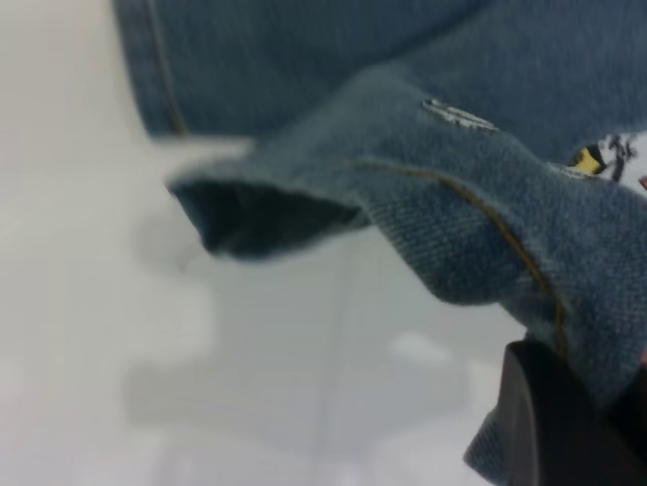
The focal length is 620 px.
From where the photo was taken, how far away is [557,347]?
0.379 feet

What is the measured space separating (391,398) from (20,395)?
16.6cm

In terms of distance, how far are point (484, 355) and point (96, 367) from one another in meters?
0.182

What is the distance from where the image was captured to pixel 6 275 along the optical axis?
271 mm

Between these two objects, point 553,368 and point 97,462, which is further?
point 97,462

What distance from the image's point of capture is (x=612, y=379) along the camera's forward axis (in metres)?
0.107

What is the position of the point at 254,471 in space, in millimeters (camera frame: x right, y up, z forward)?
(-35, -102, 286)

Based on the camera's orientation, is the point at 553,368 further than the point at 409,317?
No

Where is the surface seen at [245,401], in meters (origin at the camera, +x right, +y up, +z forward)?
(-0.039, -0.070, 0.287)

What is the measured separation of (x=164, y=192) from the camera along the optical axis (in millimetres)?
284

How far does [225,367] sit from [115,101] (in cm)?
13.0

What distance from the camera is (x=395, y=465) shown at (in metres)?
0.298

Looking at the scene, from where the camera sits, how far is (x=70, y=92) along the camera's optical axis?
0.277m

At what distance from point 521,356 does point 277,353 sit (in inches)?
7.21

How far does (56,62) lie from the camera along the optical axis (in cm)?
27.6

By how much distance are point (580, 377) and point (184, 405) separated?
0.209 metres

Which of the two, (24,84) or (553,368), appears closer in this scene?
(553,368)

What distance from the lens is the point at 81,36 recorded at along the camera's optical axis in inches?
10.97

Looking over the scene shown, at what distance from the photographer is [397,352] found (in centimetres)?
29.9

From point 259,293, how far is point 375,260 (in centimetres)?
5.8

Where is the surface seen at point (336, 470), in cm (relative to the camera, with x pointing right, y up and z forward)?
(0.3, -10.3, 29.3)
